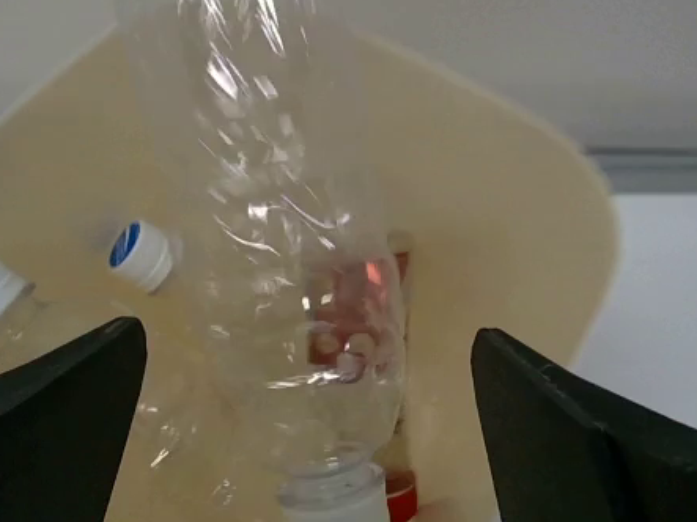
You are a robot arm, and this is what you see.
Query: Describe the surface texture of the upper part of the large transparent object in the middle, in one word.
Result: crinkled
Query: How far is the blue-white cap @ (142, 252) from where the picture was taken?
Result: Estimated at 28.4 cm.
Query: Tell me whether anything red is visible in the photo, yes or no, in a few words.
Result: Yes, something red is visible.
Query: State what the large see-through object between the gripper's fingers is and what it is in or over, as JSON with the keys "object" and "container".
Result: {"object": "clear plastic bottle", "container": "beige bin"}
